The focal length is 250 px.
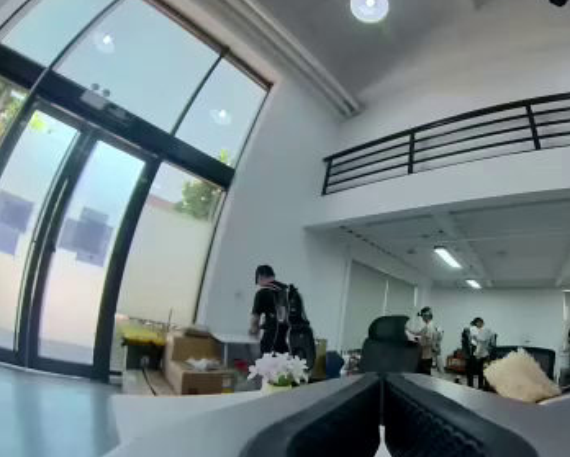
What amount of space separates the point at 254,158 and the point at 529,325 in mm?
6463

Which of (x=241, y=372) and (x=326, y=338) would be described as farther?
(x=326, y=338)

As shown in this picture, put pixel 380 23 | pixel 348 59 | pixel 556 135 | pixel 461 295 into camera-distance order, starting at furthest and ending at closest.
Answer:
pixel 461 295 → pixel 348 59 → pixel 380 23 → pixel 556 135

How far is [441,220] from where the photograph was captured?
8.984ft

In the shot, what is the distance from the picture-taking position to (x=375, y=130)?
371.3cm

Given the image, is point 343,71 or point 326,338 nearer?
point 326,338

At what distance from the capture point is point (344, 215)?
3.255 meters

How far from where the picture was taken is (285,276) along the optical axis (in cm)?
350.1

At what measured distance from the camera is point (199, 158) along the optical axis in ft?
10.806

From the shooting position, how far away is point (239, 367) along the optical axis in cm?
231.5

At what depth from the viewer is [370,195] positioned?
3.007 metres

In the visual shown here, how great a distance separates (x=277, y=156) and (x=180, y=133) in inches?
52.66

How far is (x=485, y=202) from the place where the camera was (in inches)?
74.77

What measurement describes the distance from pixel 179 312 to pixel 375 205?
104.37 inches

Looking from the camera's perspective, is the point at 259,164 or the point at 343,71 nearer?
the point at 259,164

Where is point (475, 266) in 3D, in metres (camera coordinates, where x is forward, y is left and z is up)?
(3.944, -3.789, -0.731)

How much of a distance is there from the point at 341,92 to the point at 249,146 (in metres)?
1.951

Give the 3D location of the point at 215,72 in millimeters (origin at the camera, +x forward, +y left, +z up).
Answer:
(3560, 1137, 2250)

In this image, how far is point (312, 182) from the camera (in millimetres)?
4052

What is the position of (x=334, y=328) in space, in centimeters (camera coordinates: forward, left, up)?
(386.9, -75.5, -165.8)

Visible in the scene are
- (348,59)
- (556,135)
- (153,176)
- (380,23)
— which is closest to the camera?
(556,135)

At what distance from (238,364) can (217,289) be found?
2.939 ft

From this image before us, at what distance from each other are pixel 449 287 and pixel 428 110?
4490mm
